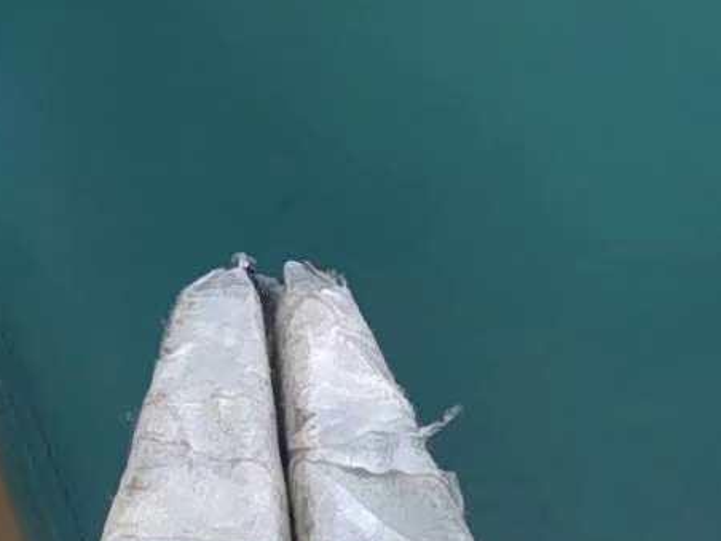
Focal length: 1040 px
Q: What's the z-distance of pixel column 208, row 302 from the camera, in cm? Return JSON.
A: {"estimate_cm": 12.9}
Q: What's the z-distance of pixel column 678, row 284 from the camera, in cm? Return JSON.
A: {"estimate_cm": 25.5}
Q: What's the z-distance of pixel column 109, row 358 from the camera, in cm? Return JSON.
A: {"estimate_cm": 22.6}
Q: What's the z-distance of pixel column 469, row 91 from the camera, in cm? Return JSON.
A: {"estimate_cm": 27.8}
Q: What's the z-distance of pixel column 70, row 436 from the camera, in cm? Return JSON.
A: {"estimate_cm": 21.6}
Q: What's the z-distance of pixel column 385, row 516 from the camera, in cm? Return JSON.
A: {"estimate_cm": 9.4}
